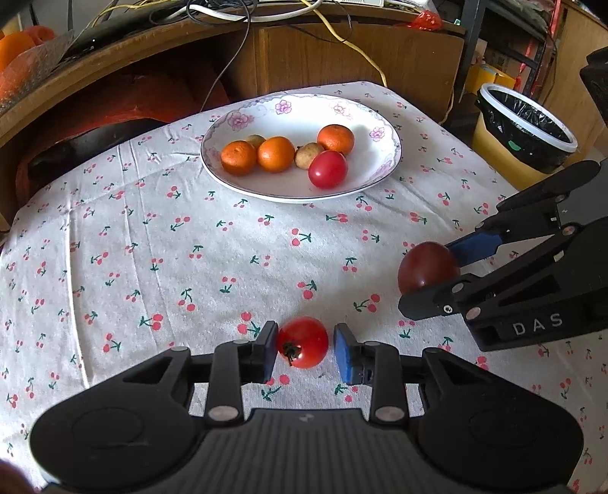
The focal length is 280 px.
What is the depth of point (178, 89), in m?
0.334
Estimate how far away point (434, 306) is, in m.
0.145
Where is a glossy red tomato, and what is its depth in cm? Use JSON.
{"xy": [303, 342], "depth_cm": 14.2}
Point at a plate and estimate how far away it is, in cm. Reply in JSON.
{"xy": [266, 114], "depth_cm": 28.3}
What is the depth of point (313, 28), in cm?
27.7
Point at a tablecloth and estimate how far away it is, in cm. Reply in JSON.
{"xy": [159, 242], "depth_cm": 20.6}
